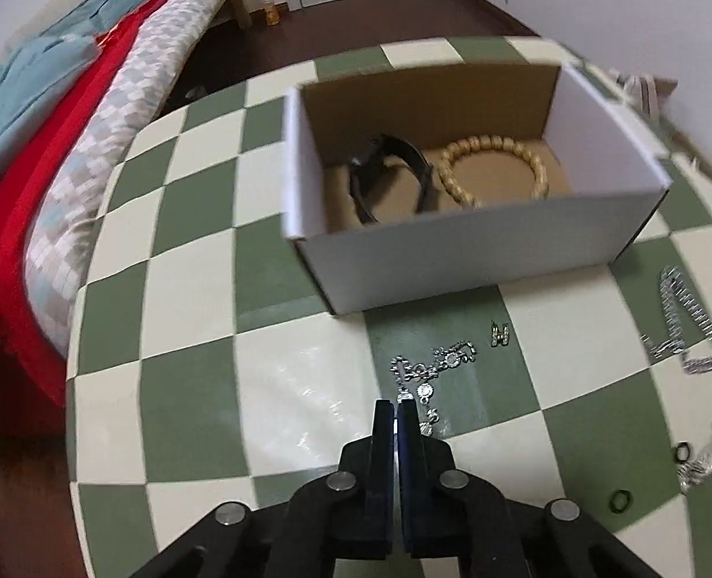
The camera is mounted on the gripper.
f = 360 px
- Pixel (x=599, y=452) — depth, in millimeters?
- 136 mm
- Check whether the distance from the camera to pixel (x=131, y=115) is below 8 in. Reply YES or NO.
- NO
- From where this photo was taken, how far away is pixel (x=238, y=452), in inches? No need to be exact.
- 7 in
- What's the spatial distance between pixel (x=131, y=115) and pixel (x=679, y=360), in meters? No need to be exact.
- 0.69 m
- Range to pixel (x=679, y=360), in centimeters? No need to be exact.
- 15 cm
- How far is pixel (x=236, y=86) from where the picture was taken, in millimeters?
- 348 mm
